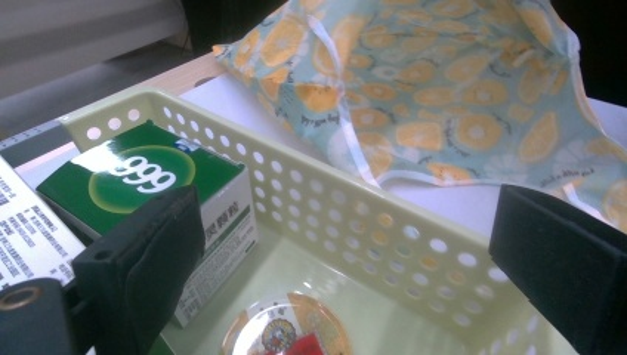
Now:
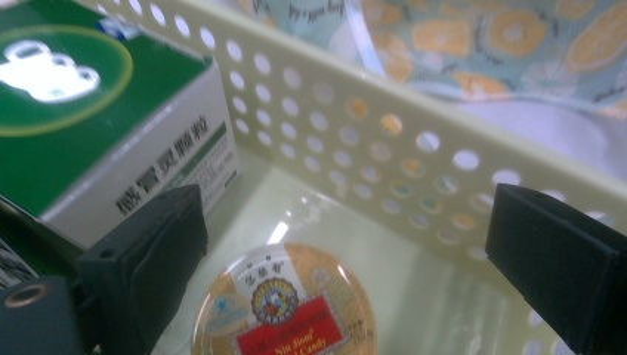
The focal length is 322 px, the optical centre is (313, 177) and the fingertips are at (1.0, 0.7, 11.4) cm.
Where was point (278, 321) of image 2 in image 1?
[280, 350]
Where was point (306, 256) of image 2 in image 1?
[303, 303]
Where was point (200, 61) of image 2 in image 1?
[236, 165]
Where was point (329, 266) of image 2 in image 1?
[319, 312]
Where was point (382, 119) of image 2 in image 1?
[355, 204]
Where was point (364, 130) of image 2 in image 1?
[345, 212]
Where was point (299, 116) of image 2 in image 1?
[301, 201]
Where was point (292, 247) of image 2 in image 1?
[293, 296]
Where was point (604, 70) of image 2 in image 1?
[543, 162]
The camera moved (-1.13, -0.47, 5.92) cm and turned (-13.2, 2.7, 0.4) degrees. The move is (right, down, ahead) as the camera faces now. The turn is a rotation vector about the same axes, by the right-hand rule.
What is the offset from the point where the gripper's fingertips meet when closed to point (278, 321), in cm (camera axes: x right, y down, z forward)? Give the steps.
Same point in image 1: (280, 350)
Lens distortion: small
With the camera's turn undone = (280, 350) rotated by (13.2, -2.7, -0.4) degrees = (269, 264)
Parallax in y = 264 - 321 = -57 px
Pixels from centre = 264 - 177 = 87 px
Depth = (focal length * move down - pixels from centre * move ahead) / parallax = (322 * (-0.47) - 87 * 5.92) / (-57) = (-151.34 - 515.04) / (-57) = -666.38 / (-57) = 11.7 cm
Right of the camera = (x - centre x) * depth / focal length = (278 - 313) * 11.7 / 322 = -1.3 cm
Down from the camera = (y - centre y) * depth / focal length = (321 - 177) * 11.7 / 322 = 5.2 cm
From the fingertips = (right, down, depth) - fingertips = (-1.3, 5.2, 11.7) - (1.0, 0.7, 11.4) = (-2.3, 4.5, 0.3) cm
Would closing now pinch that exact spot? no
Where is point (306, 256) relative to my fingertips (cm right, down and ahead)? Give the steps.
Same point in image 1: (303, 303)
Lens distortion: small
With the camera's turn undone = (303, 303) rotated by (13.2, -2.7, -0.4) degrees = (289, 224)
Parallax in y = 224 - 256 = -32 px
Pixels from centre = 224 - 177 = 47 px
Depth = (focal length * move down - pixels from centre * move ahead) / parallax = (322 * (-0.47) - 47 * 5.92) / (-32) = (-151.34 - 278.24) / (-32) = -429.58 / (-32) = 13.4 cm
Right of the camera = (x - centre x) * depth / focal length = (306 - 313) * 13.4 / 322 = -0.3 cm
Down from the camera = (y - centre y) * depth / focal length = (256 - 177) * 13.4 / 322 = 3.3 cm
From the fingertips = (right, down, depth) - fingertips = (-0.3, 3.3, 13.4) - (1.0, 0.7, 11.4) = (-1.3, 2.6, 2.0) cm
Would closing now pinch that exact spot? no
